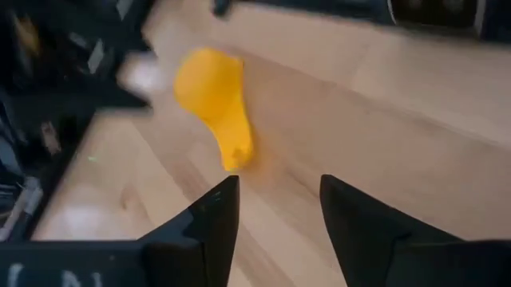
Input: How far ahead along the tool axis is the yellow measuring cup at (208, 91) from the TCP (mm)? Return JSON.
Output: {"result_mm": 121}
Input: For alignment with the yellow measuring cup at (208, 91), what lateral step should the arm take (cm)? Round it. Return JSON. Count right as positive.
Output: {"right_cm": -5}
